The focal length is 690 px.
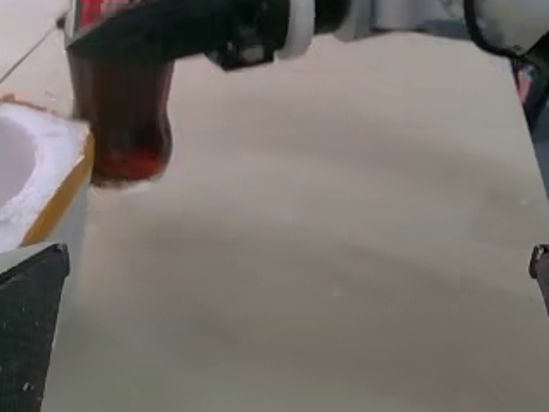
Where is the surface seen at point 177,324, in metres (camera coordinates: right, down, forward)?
(-0.047, 0.057, 0.327)

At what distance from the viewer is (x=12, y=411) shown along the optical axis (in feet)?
0.255

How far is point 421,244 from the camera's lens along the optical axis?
40.4 centimetres

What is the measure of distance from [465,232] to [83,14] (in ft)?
0.823

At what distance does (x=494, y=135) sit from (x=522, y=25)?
191 mm

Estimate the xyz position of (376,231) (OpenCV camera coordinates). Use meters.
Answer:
(0.059, 0.015, 0.409)

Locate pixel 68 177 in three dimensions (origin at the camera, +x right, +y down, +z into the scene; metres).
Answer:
(-0.076, -0.011, 0.251)

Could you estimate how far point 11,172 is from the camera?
0.260 metres

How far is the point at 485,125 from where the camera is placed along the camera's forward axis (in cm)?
54.0

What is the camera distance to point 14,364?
0.079 m

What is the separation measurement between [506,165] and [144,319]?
294mm

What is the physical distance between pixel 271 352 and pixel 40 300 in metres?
0.243

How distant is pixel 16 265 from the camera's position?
3.26 inches

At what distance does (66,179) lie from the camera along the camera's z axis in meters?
0.250

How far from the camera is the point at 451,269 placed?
391mm

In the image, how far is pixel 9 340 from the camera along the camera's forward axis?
7.8cm
